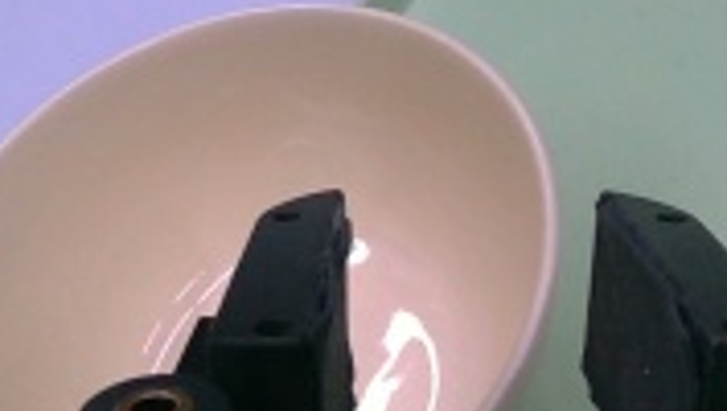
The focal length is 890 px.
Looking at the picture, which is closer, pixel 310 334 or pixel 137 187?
pixel 310 334

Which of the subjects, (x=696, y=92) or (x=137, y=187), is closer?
(x=137, y=187)

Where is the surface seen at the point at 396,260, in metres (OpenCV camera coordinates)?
(0.008, 0.013, 0.211)

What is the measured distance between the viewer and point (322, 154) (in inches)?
8.20

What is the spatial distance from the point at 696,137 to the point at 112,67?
14.5 cm

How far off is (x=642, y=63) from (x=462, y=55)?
10.5 cm

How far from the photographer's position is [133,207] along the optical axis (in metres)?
0.205

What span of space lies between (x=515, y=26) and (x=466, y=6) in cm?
2.0

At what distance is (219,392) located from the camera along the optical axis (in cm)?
7.7

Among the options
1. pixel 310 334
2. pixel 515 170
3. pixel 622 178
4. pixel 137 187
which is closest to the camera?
pixel 310 334

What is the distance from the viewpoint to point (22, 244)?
189 mm

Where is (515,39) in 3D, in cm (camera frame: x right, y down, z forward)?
(4.6, -4.9, 27.4)

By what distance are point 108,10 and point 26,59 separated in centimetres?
3.5

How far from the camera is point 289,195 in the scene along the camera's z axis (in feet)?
0.704

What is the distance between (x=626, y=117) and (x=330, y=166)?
3.43 inches

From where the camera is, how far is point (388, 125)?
196 millimetres

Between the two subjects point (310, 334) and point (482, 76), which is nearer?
point (310, 334)

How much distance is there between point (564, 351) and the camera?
0.667 ft

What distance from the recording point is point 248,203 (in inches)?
8.45

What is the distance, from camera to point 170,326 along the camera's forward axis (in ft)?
0.691

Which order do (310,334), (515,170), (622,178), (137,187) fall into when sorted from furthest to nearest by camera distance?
(622,178), (137,187), (515,170), (310,334)

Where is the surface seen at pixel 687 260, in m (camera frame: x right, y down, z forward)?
(0.034, 0.006, 0.092)

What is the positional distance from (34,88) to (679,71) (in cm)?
21.6
